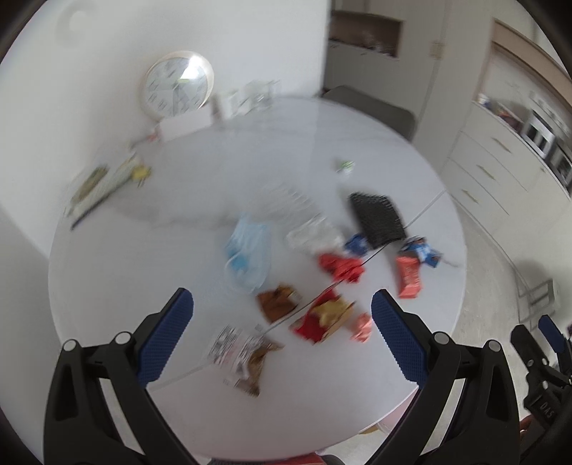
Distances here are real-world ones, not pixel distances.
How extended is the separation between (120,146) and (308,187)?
2.271 feet

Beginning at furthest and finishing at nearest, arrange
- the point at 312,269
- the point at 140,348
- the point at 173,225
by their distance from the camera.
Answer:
the point at 173,225 > the point at 312,269 > the point at 140,348

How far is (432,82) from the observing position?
1.208 metres

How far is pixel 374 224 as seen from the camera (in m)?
0.411

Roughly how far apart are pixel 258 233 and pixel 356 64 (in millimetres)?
2362

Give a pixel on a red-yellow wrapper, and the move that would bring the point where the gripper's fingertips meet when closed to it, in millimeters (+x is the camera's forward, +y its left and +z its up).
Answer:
(323, 316), offset (169, -61, -84)

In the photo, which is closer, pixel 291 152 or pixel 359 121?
pixel 291 152

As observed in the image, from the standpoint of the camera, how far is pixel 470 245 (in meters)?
1.344

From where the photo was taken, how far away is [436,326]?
30.7 centimetres

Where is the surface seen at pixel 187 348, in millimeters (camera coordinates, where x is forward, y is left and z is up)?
(285, 147, -177)

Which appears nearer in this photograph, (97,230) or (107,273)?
(107,273)

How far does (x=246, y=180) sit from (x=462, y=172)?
1.973 metres

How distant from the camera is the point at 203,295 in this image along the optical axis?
34.0 cm

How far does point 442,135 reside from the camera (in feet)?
4.676

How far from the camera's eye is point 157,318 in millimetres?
78

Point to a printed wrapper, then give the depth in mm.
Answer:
(243, 357), 272 mm

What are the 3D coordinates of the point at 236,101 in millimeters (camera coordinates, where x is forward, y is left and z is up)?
(709, 170, 497)

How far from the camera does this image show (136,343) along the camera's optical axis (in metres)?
0.063

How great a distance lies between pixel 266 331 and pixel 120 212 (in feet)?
1.481
